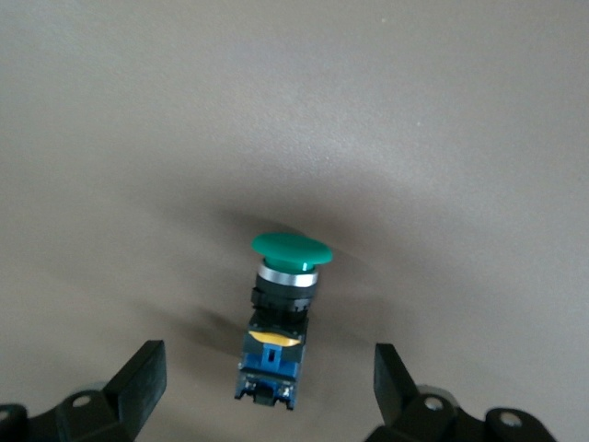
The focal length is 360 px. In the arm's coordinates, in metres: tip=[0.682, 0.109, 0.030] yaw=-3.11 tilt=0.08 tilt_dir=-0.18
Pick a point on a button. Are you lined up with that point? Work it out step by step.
Button: at (281, 304)
Where the gripper would land: (273, 352)
Gap right in the image: about 0.003 m
Gap up in the image: about 0.022 m
Image right, in the arm's axes = (cos(yaw), sin(yaw)) = (cos(-3.11), sin(-3.11)) = (-1.000, -0.032)
Image up, in the arm's axes = (-sin(yaw), cos(yaw)) = (0.032, -1.000)
Move = gap right * image right + gap up * image up = 0.003 * (-1.000, -0.032) + 0.022 * (0.032, -1.000) = (-0.002, -0.022) m
Target = tip + move = (0.682, 0.109) + (-0.002, -0.022) = (0.680, 0.087) m
Length of the move = sqrt((-0.002)^2 + (-0.022)^2) = 0.022 m
Lined up (within 0.02 m)? 0.022 >= 0.02, so no
